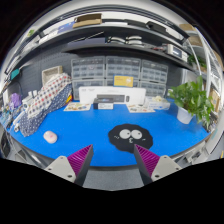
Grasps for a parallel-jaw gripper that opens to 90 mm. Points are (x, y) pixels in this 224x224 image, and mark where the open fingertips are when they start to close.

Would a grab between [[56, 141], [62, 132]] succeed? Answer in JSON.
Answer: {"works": false, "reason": "slips"}

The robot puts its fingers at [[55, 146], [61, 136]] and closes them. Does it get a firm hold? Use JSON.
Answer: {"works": false, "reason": "misses"}

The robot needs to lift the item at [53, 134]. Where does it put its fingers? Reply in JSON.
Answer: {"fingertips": [[45, 142], [55, 133]]}

